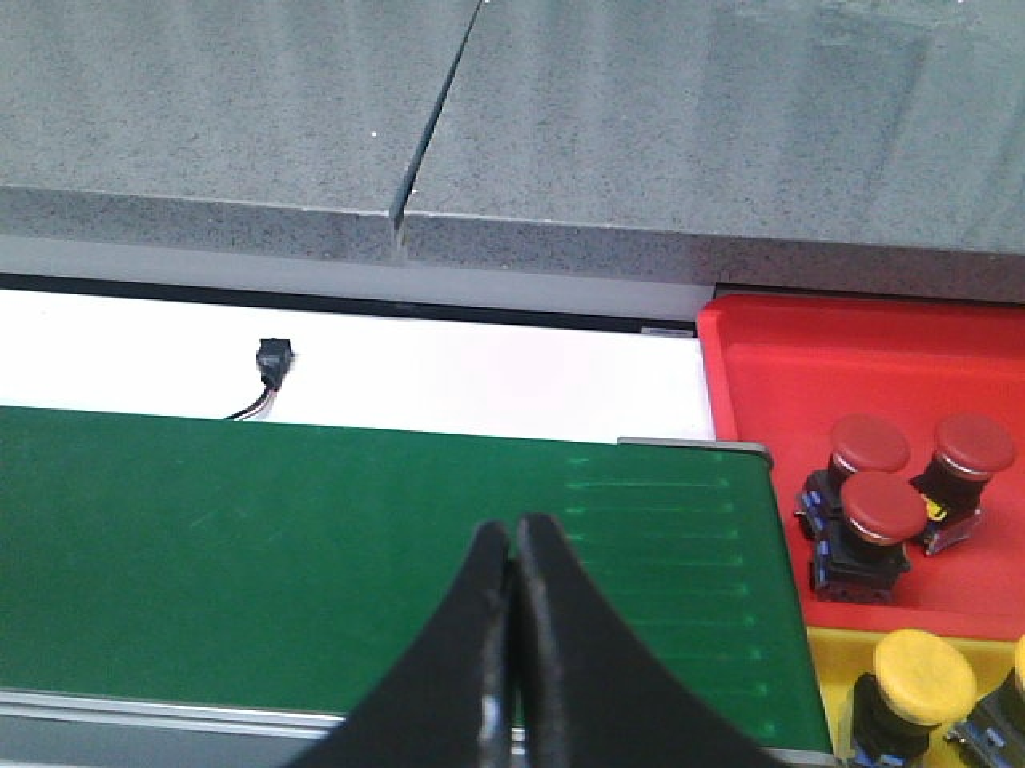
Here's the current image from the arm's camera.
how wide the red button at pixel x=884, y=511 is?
3.5 centimetres
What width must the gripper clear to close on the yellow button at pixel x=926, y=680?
3.7 centimetres
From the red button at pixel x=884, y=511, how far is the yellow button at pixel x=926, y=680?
8.0 centimetres
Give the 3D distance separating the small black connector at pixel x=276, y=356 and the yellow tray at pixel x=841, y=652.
37.9 centimetres
